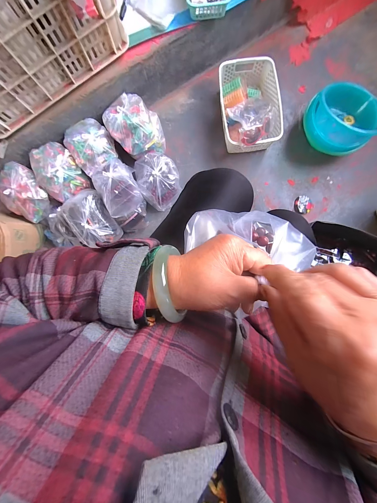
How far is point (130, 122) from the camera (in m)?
0.62
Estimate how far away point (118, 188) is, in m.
0.60
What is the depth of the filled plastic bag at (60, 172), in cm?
68.2
